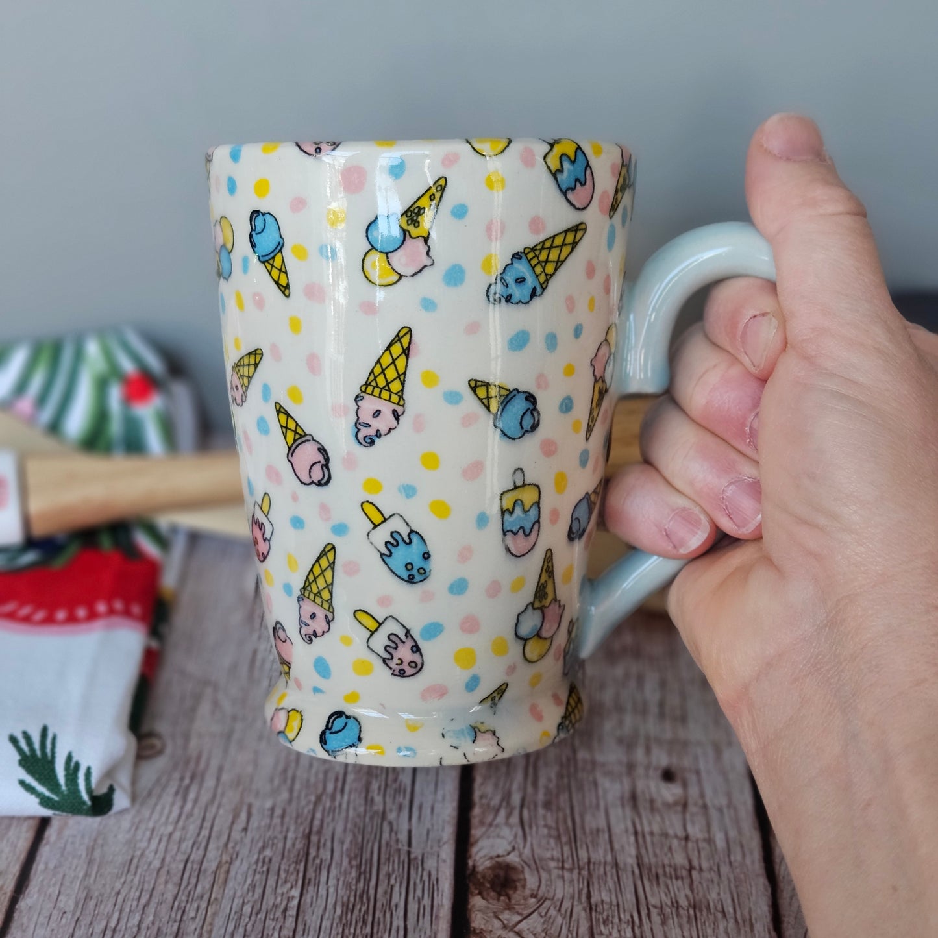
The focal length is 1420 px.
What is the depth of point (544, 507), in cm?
28.3
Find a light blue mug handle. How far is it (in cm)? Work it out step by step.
Position in the image: (655, 379)
Edges: (591, 653), (700, 229)
Size in pixels = sqrt((700 - 591)**2 + (653 - 229)**2) = 438 px
Actual size ~ 9.2 cm
Distance from the camera = focal length * actual size / size in pixels = 1420 * 9.2 / 438 = 29.8 cm
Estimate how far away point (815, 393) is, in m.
0.283
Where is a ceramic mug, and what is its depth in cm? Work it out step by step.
Position in the image: (441, 425)
Edges: (417, 763), (455, 143)
Size in pixels = sqrt((455 - 417)**2 + (763 - 143)**2) = 621 px
Actual size ~ 12.0 cm
Distance from the camera = focal length * actual size / size in pixels = 1420 * 12.0 / 621 = 27.4 cm
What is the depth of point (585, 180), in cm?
26.7
